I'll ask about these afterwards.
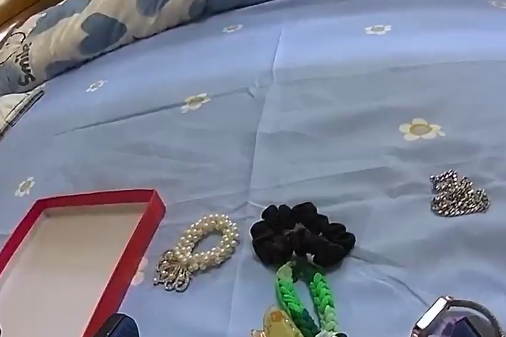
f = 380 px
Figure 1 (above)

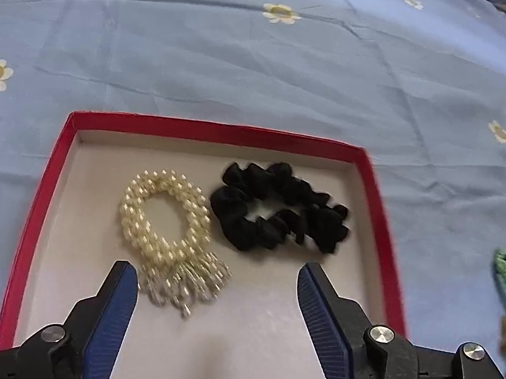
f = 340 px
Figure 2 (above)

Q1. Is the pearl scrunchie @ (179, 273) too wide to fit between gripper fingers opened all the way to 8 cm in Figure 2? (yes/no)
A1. No

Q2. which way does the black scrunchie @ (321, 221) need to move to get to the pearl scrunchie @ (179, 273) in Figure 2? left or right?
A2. left

